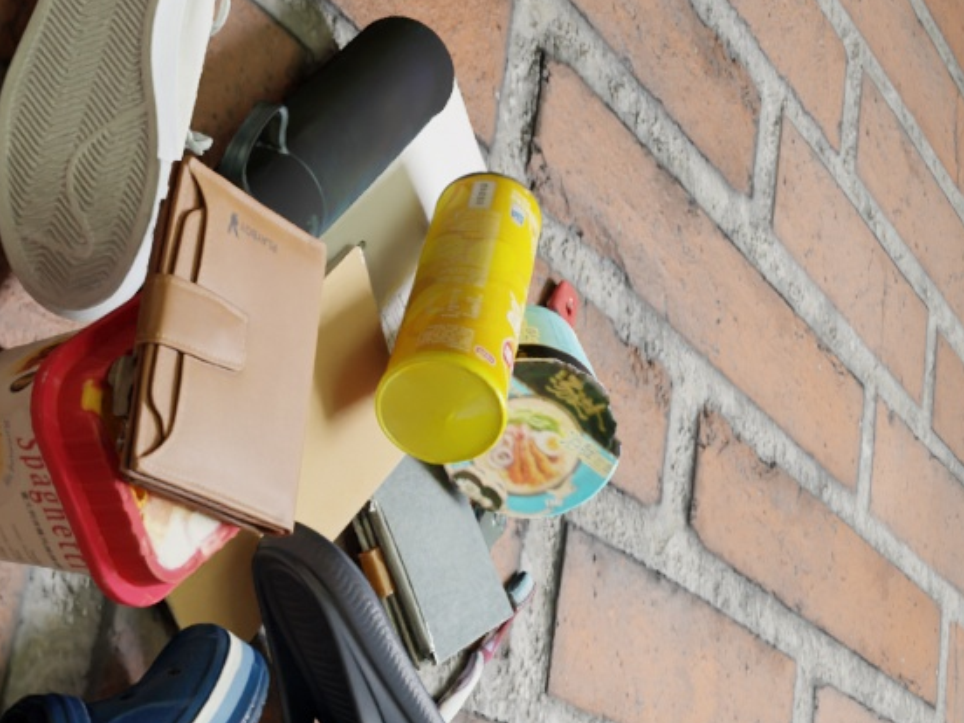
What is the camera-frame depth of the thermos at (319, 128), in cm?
86.5
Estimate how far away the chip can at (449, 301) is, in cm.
93.2
